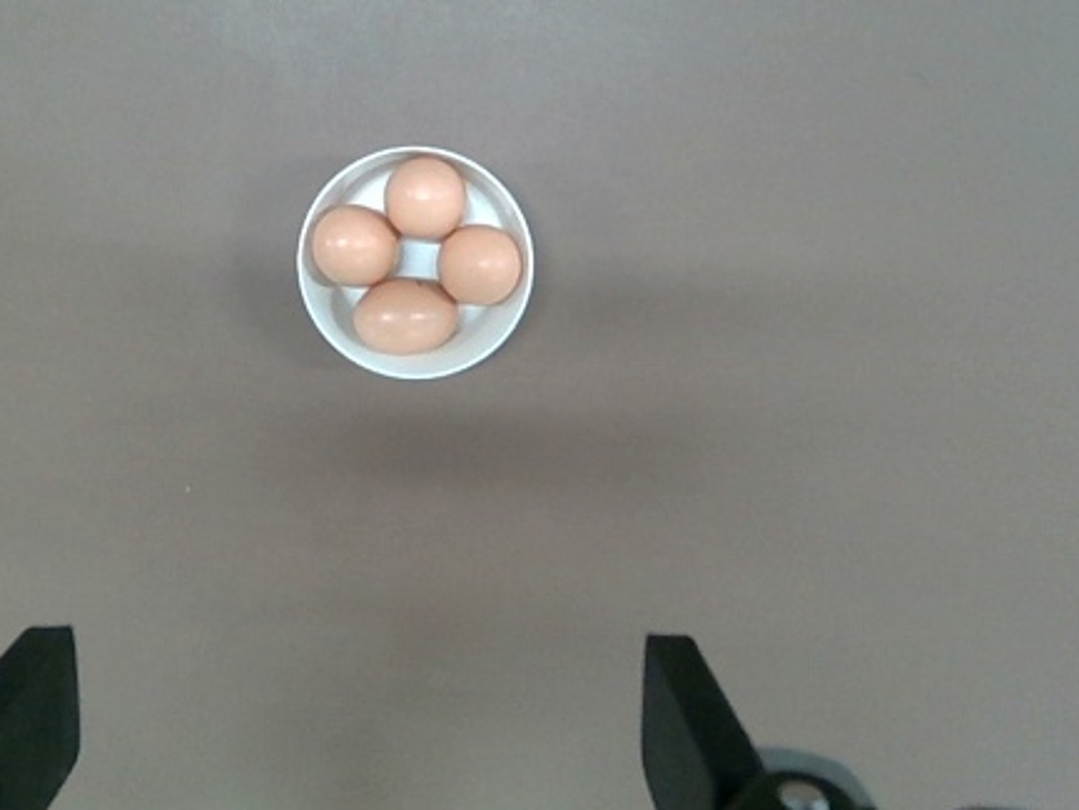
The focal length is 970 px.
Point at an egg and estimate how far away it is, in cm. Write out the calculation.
Location: (407, 317)
Edge pixels: (355, 317), (457, 317)
Size in pixels = 457 - 355 = 102 px
Actual size: about 5.2 cm
Depth = focal length * actual size / size in pixels = 970 * 5.2 / 102 = 49.5 cm
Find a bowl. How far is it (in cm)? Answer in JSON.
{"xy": [362, 180], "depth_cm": 50.2}
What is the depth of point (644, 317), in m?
0.538
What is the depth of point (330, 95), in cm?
51.9
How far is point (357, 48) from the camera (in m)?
0.513
